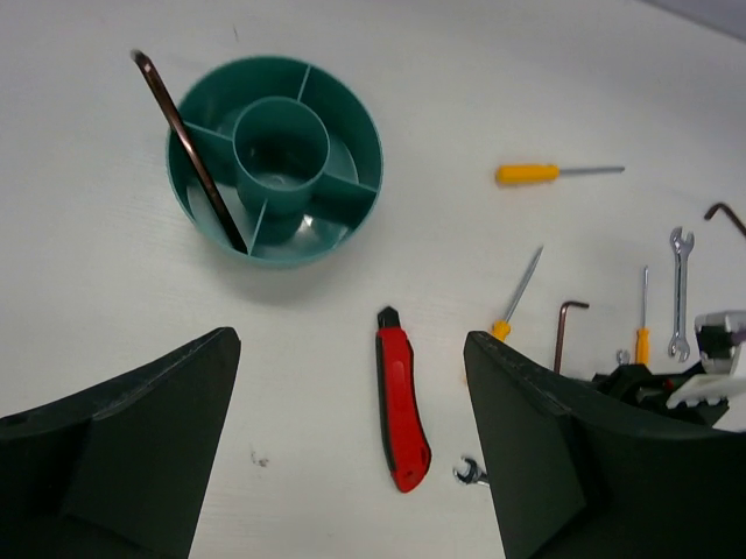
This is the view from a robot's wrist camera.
How far off are the gripper fingertips from the teal compartmented tub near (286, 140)?
=> Around 229 millimeters
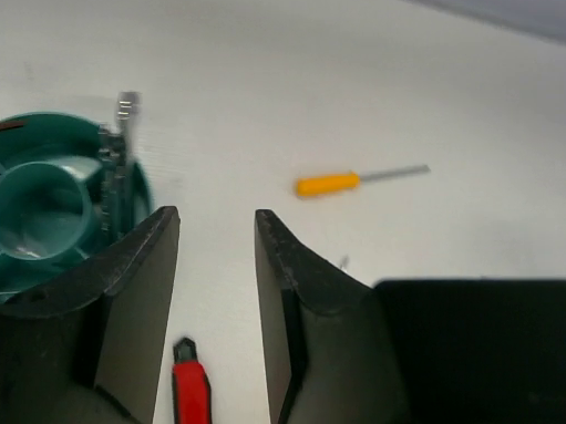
How far off are the gripper fingertips from the orange-handled screwdriver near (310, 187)?
=> Around 284 millimeters
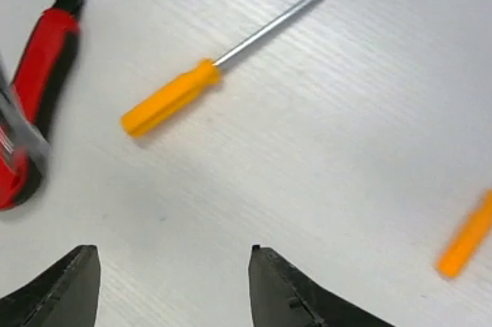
How far off are the gripper fingertips from the smaller orange-handled screwdriver near (479, 223)?
=> Around 193 millimeters
